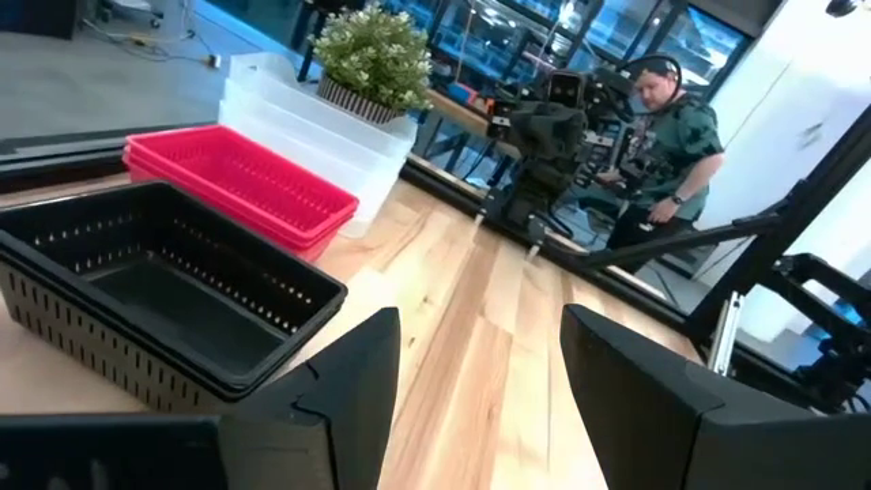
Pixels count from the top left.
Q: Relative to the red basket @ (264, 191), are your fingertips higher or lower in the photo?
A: lower
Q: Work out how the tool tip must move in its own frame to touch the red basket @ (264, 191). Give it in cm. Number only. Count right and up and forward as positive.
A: (-18.0, -3.6, 32.0)
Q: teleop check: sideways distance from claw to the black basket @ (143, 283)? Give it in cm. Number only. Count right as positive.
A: -21.2
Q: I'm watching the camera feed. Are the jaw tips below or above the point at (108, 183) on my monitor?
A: below
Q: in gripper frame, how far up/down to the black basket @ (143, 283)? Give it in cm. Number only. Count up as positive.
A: -6.8
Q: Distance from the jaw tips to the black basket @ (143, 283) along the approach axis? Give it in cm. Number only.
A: 17.4
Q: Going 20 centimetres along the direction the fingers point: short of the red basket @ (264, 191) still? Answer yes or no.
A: yes
